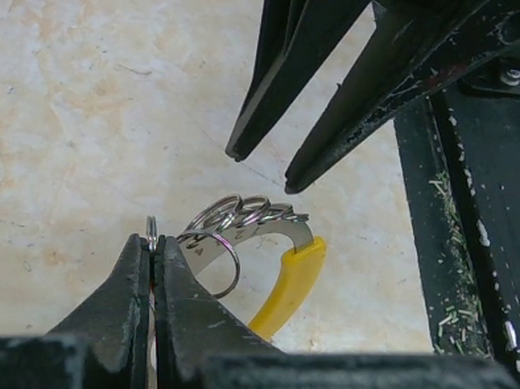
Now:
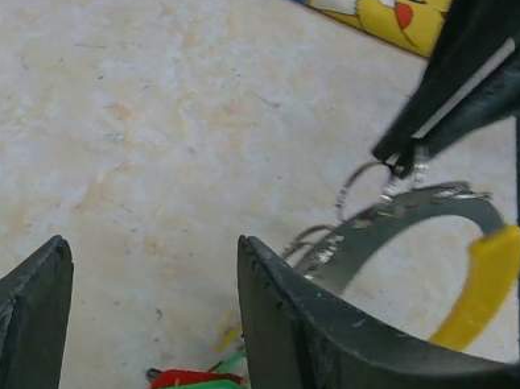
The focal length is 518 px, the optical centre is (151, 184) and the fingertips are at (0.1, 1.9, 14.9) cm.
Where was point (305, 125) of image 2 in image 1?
[181, 87]
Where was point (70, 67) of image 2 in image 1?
out of view
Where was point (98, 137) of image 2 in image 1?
out of view
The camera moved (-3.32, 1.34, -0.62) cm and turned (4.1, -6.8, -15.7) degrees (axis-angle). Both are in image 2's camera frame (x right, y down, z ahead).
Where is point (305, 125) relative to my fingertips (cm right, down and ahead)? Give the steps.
Same point in image 1: (181, 87)
Lens distortion: small
With the camera's turn undone = (181, 87) rotated by (-4.1, 6.8, 15.7) degrees = (262, 143)
Disparity in x = 262 - 305 = -43 px
Pixels from centre = 262 - 151 = 111 px
Depth = (focal length * move right - pixels from centre * move ahead) / disparity = (518 * (-3.32) - 111 * (-0.62)) / (-43) = (-1719.76 - (-68.82)) / (-43) = -1650.94 / (-43) = 38.4 cm
Right of the camera = (x - centre x) * depth / focal length = (305 - 151) * 38.4 / 518 = 11.4 cm
Down from the camera = (y - centre y) * depth / focal length = (125 - 184) * 38.4 / 518 = -4.4 cm
Offset = (right, down, depth) - fingertips = (11.4, -4.4, 38.4) - (0.1, 1.9, 14.9) = (11.3, -6.3, 23.5) cm
Would the fingertips close on that exact spot? no
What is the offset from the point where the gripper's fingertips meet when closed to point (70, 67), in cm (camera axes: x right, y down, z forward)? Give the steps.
Same point in image 1: out of view, so can't triangulate
Depth ≈ 38.9 cm
Right of the camera = (x - centre x) * depth / focal length = (70 - 151) * 38.9 / 518 = -6.1 cm
Down from the camera = (y - centre y) * depth / focal length = (67 - 184) * 38.9 / 518 = -8.8 cm
Offset = (right, down, depth) - fingertips = (-6.1, -8.8, 38.9) - (0.1, 1.9, 14.9) = (-6.2, -10.7, 24.0) cm
Would the fingertips close on that exact spot? no
